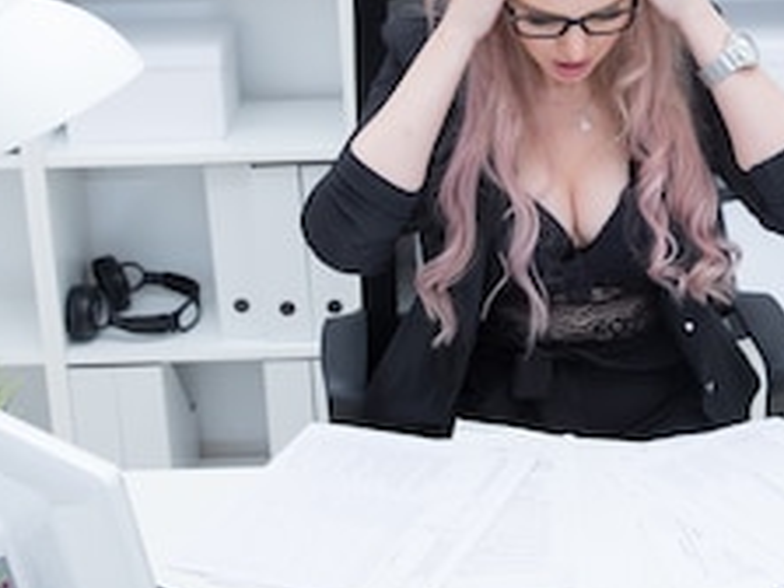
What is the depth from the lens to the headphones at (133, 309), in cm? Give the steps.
Opposite edges: (62, 304), (201, 291)
Actual size across the line of sight ≈ 26.0 cm
Apparent size = √((201 - 62)² + (304 - 291)²) = 140 px
Focal length ≈ 1990 px
Depth = focal length × actual size / apparent size = 1990 × 26.0 / 140 = 369.6 cm
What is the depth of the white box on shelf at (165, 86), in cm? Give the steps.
Opposite edges: (65, 129), (229, 128)
Actual size across the line of sight ≈ 28.9 cm
Apparent size = √((229 - 65)² + (129 - 128)²) = 164 px
Depth = focal length × actual size / apparent size = 1990 × 28.9 / 164 = 350.7 cm
